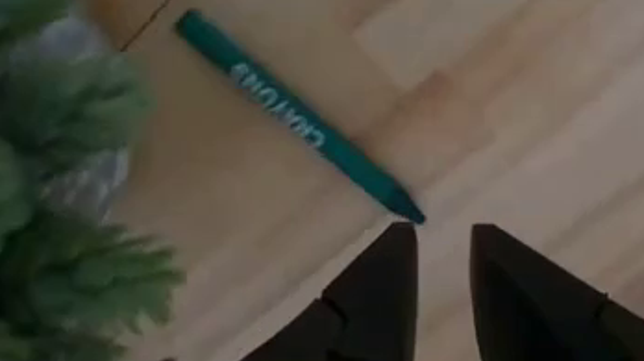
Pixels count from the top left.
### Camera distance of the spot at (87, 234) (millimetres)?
106

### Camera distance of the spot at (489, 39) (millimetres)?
160

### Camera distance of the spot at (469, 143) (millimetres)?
170

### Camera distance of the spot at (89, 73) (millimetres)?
97

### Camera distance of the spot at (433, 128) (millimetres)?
170

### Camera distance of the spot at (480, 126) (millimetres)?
168

